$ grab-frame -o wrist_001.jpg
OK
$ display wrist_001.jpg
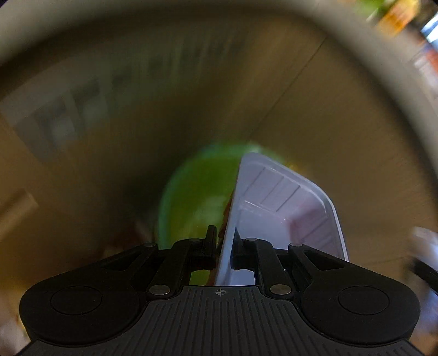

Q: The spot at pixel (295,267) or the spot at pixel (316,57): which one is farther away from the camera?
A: spot at pixel (316,57)
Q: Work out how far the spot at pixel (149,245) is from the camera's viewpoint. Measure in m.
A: 0.090
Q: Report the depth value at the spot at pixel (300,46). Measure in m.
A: 0.250
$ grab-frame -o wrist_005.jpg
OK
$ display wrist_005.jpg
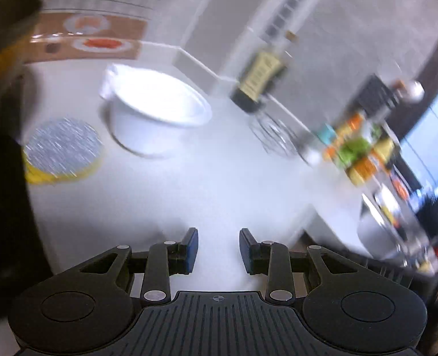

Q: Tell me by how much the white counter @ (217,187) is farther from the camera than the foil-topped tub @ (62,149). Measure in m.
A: 0.106
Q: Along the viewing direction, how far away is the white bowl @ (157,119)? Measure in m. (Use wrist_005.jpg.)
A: 0.230
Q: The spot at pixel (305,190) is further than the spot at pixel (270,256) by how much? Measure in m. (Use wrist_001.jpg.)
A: 0.122
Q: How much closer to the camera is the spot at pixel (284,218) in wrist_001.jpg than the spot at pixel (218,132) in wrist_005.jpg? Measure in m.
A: 0.208
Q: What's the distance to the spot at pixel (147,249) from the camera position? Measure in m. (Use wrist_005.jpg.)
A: 0.206
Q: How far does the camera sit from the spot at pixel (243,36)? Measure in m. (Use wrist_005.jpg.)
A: 0.460
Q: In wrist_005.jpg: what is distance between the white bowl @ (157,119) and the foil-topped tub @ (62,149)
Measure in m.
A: 0.130
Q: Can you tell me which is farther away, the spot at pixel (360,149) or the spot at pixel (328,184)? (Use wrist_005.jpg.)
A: spot at pixel (360,149)
